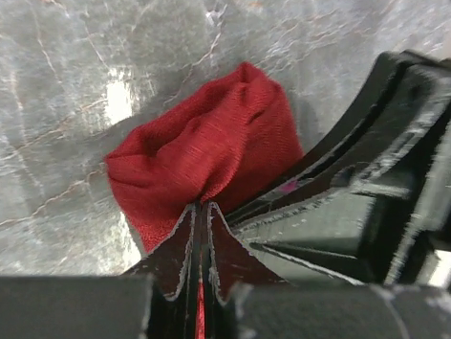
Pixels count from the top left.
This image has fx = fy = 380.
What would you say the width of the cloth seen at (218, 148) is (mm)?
49 mm

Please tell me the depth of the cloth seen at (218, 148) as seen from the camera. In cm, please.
13.9 cm

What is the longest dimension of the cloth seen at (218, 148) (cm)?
8.1 cm

